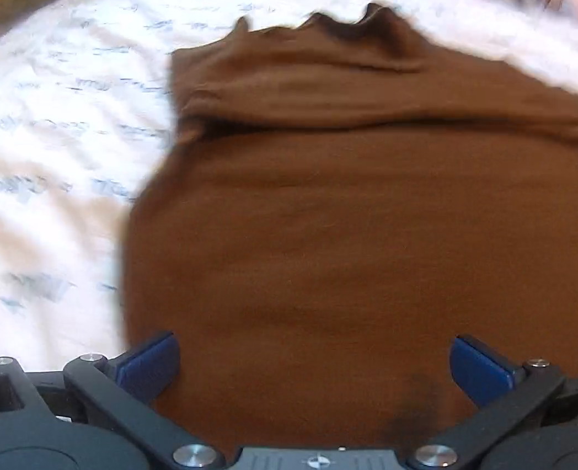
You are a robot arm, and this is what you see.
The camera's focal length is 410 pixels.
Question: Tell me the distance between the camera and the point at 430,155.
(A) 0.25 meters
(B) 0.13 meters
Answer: (A) 0.25 meters

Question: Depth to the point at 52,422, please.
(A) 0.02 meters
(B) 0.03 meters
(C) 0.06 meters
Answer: (C) 0.06 meters

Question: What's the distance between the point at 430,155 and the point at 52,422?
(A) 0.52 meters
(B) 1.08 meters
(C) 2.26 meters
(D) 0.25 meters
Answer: (D) 0.25 meters

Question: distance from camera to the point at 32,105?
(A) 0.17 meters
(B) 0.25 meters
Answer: (B) 0.25 meters

